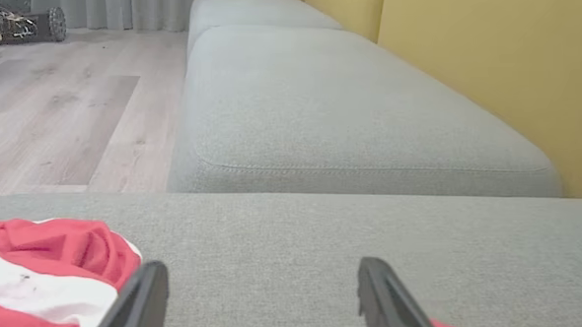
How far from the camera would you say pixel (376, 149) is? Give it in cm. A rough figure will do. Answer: Roughly 68 centimetres from the viewpoint.
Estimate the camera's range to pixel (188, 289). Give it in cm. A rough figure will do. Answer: Estimated at 31 centimetres.
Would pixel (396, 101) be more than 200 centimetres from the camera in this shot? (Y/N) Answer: N
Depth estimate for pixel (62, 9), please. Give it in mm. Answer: I'd estimate 3491 millimetres.
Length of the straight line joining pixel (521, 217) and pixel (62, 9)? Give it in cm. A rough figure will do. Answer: Just about 373 centimetres.
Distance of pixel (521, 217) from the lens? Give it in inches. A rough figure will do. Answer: Estimated at 18 inches.
